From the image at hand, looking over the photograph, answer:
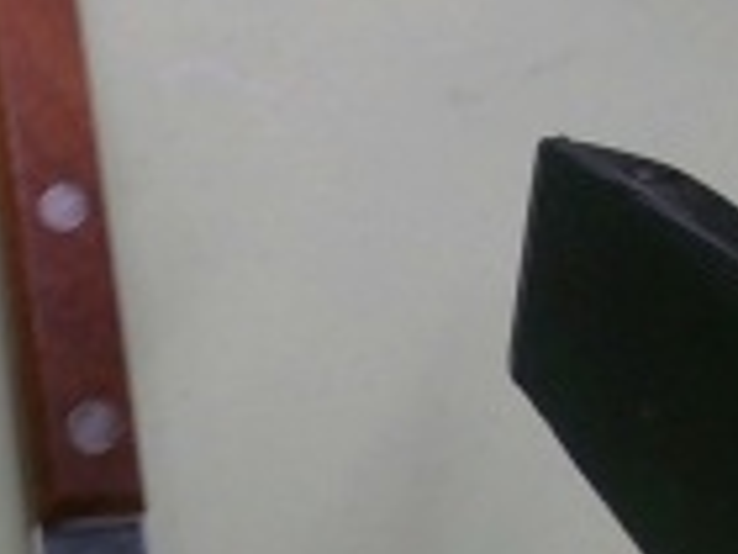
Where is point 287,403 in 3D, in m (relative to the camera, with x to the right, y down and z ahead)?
(-0.011, 0.017, 0.155)

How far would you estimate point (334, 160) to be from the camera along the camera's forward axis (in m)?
0.178

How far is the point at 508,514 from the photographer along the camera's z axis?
0.167 metres

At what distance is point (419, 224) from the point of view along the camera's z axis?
181 mm

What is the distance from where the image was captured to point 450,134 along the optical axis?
19.3 cm

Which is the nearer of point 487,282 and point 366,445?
point 366,445

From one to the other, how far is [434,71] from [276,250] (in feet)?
0.166

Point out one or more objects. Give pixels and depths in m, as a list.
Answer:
- knife (71,366): 0.133 m

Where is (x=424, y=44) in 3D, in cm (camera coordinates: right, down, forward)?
(0.9, -3.9, 19.9)

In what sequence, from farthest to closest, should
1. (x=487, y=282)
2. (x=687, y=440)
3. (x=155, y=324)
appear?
(x=487, y=282)
(x=155, y=324)
(x=687, y=440)

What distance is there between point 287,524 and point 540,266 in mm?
58

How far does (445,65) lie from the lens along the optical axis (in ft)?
0.654

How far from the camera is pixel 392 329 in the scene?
170 mm

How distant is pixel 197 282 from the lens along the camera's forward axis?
15.6 centimetres

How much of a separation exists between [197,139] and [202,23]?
0.071ft

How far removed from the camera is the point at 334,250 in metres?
0.171

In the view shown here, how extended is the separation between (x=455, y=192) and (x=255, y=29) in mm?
41

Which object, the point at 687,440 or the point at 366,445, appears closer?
the point at 687,440
